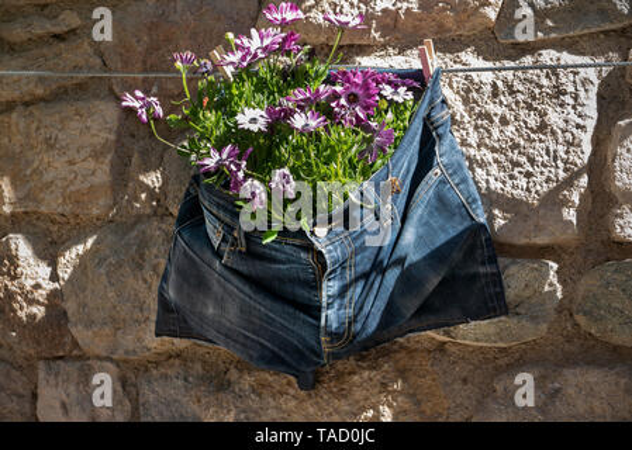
[request] Tell me which of the purple daisy flower seen at (355, 96) and the surface at (217, 386) sits nearer to the lens.
[reply] purple daisy flower seen at (355, 96)
[request] I want to know how far the denim jeans seen at (338, 263) is from the wooden clothespin seen at (427, 59). Use feet.
[reply] 1
[request] If you stretched a string from the surface at (507, 204) straight to the surface at (339, 201), how long would it be in feet?
[reply] 1
[request] how far away is the denim jeans seen at (338, 263) from the camera in this shot
Use feet.
[reply] 5
